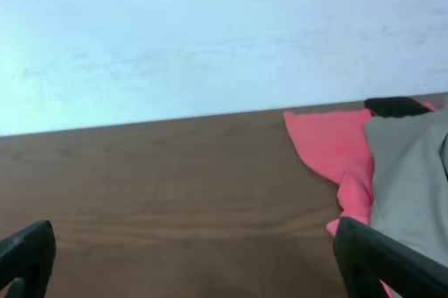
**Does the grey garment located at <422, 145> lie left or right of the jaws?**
Right

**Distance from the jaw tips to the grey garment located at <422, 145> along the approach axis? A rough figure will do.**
0.21 metres

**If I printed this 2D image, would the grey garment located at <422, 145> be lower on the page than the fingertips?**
No

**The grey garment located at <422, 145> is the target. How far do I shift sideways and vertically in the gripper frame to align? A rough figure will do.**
Right by 0.26 metres / down by 0.07 metres

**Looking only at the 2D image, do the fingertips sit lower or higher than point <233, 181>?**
Lower

